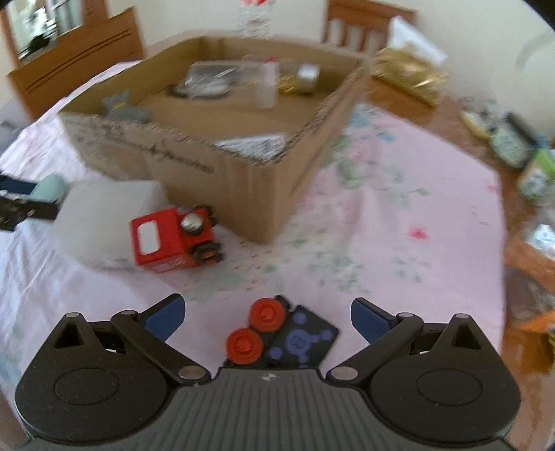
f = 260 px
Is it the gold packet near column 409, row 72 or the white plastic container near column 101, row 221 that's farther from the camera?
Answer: The gold packet.
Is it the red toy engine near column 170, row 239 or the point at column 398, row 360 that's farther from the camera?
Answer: The red toy engine near column 170, row 239.
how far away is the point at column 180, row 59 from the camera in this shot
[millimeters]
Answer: 286 mm.
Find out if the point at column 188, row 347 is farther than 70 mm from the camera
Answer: Yes.
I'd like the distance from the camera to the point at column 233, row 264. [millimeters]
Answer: 176 mm.
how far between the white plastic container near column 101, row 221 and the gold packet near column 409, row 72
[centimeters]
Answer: 46.8 cm.
